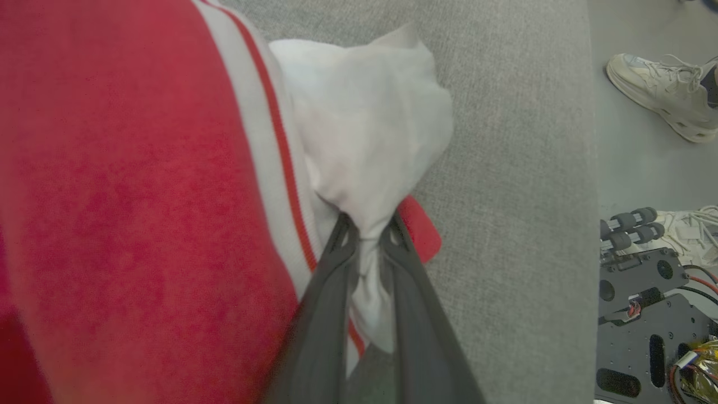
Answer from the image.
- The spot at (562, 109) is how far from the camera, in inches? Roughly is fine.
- 6 in
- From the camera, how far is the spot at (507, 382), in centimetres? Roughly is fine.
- 10 cm
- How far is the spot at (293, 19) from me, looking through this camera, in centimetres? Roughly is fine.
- 14 cm
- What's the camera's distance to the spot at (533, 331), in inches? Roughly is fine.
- 4 in
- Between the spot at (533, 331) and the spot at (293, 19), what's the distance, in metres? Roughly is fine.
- 0.18 m
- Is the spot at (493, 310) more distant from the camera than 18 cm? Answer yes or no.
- No
